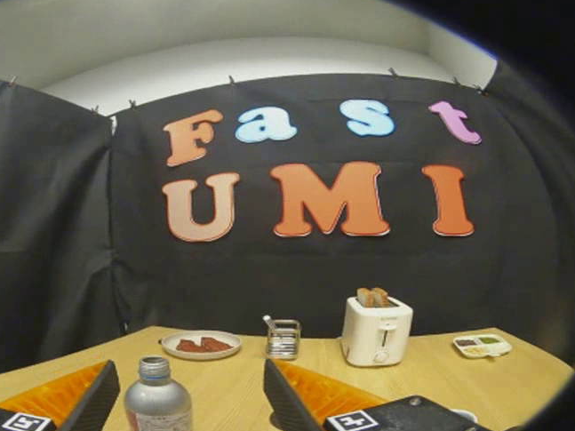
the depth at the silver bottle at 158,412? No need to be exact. 20 cm
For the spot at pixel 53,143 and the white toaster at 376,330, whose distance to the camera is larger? the spot at pixel 53,143
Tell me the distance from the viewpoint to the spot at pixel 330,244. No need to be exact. 96 cm
